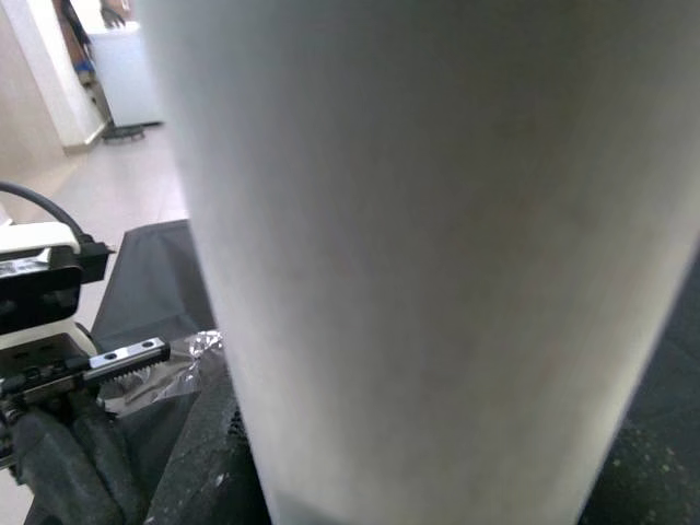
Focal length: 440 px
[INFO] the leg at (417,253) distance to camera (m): 0.05
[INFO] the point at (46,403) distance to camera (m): 0.21
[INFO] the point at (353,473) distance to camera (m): 0.06
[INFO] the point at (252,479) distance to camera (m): 0.07
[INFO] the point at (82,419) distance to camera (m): 0.22
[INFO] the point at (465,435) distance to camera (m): 0.06
